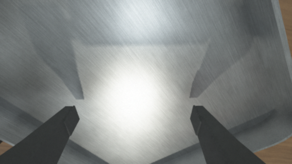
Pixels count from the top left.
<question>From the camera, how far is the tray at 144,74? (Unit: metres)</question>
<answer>0.122 metres</answer>
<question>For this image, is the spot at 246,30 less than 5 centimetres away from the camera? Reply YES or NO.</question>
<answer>NO</answer>
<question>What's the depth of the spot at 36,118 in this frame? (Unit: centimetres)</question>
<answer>14.7 centimetres</answer>
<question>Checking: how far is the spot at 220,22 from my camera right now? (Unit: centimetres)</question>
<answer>10.1 centimetres</answer>
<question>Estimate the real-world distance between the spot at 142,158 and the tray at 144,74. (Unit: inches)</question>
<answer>5.1 inches</answer>
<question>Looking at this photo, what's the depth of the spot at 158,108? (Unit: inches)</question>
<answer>5.6 inches</answer>
